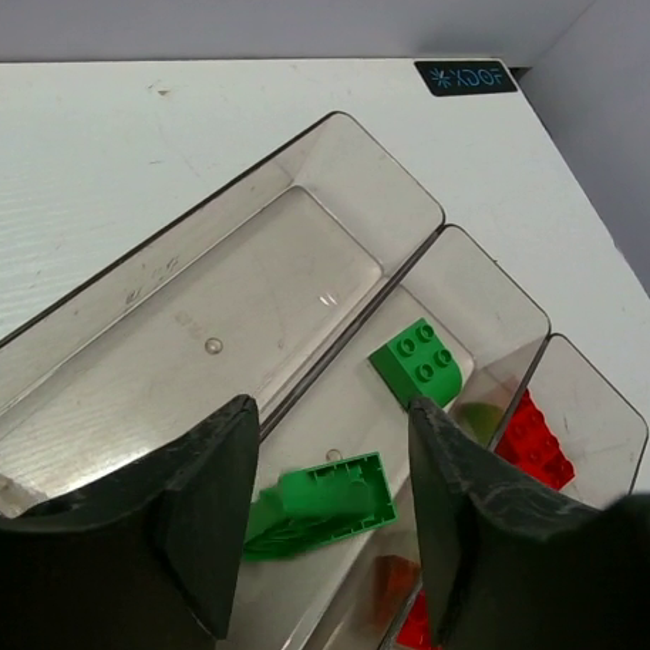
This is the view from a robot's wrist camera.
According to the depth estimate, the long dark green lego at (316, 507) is 23.2 centimetres from the camera.
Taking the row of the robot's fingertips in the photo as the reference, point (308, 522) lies below it.
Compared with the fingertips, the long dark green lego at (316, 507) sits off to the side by 1.0 centimetres left.
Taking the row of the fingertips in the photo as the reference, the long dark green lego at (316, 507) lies below it.
